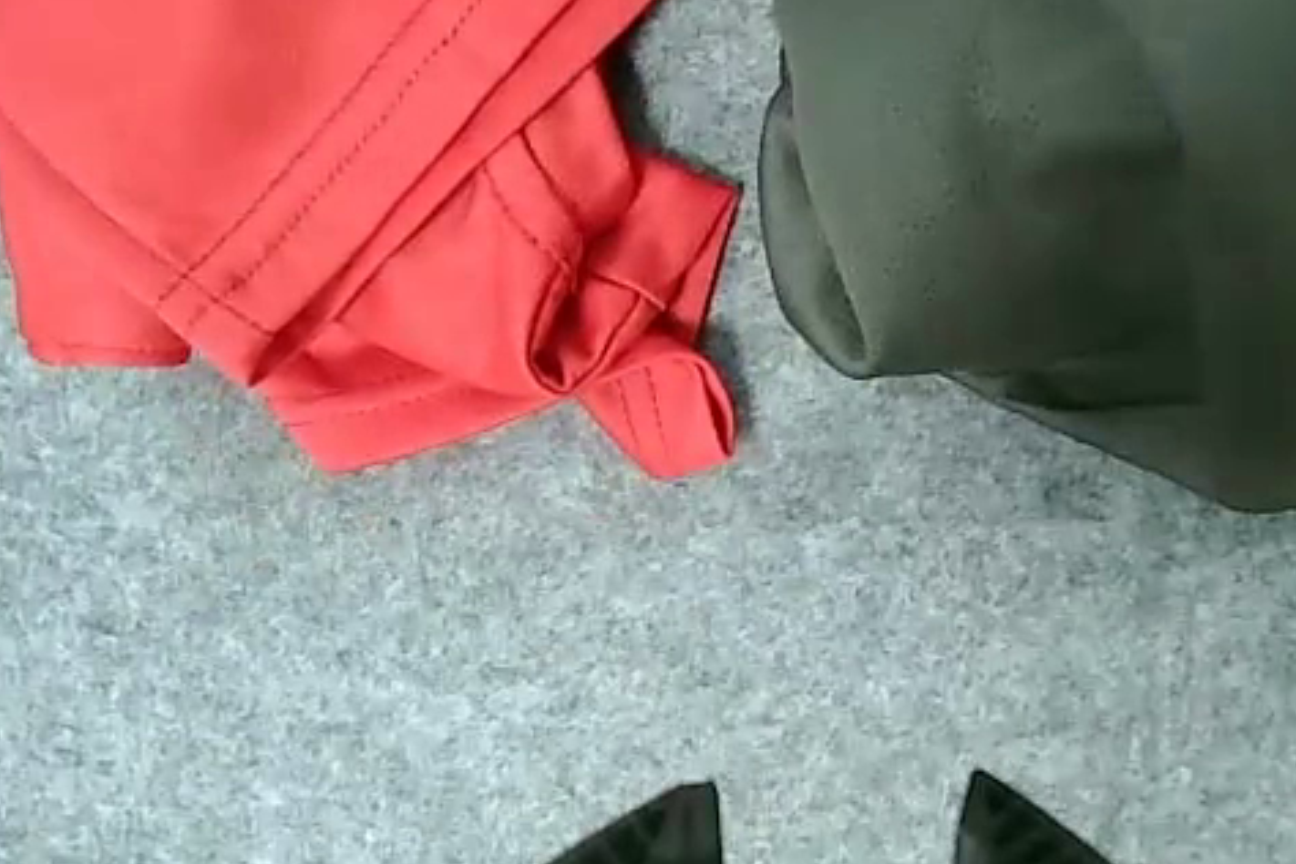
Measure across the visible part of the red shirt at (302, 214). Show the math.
True size ≈ 12.4 cm
Edge pixels: (1, 214), (731, 214)
Size in pixels = 731 − 1 = 730 px
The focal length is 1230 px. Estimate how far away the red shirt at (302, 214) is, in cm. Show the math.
Distance = focal length × true size ÷ size in pixels = 1230 × 12.4 ÷ 730 = 20.9 cm
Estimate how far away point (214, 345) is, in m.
0.204
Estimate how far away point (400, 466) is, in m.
0.244
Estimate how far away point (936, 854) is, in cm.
23.4
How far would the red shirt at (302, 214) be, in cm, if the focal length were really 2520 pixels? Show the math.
Distance = focal length × true size ÷ size in pixels = 2520 × 12.4 ÷ 730 = 42.8 cm
